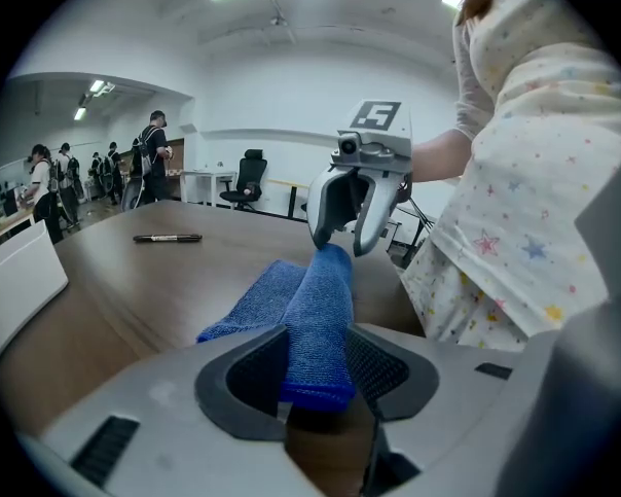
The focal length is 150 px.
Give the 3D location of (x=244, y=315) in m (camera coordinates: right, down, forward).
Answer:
(-0.059, 0.059, 0.126)

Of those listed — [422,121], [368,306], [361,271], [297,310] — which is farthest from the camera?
[422,121]

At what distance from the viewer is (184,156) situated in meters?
2.296

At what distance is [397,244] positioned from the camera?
232.9 centimetres

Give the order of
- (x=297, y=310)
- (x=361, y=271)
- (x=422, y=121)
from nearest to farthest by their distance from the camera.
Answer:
(x=297, y=310), (x=361, y=271), (x=422, y=121)

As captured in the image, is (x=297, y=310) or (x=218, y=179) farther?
(x=218, y=179)

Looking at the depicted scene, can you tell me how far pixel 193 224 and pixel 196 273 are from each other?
19.3 centimetres

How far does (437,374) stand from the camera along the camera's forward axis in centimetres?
4.0

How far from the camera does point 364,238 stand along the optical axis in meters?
0.132

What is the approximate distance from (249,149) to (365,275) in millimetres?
2765

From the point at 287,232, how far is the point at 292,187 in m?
1.789

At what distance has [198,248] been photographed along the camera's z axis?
0.234m

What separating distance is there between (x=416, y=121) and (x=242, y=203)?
2.963m

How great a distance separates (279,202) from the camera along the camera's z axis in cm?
250.1

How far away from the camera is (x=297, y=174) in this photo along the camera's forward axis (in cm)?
227.7

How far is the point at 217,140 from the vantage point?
220.5 centimetres

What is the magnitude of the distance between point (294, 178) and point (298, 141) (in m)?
0.572

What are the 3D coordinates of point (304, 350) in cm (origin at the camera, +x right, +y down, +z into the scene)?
(-0.5, 7.4, 10.1)

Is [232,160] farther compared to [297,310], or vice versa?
[232,160]

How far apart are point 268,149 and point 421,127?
2349 millimetres

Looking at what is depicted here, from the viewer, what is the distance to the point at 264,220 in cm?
39.3

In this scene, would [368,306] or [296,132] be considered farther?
[296,132]

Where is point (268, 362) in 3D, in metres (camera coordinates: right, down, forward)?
(-0.025, 0.068, 0.079)
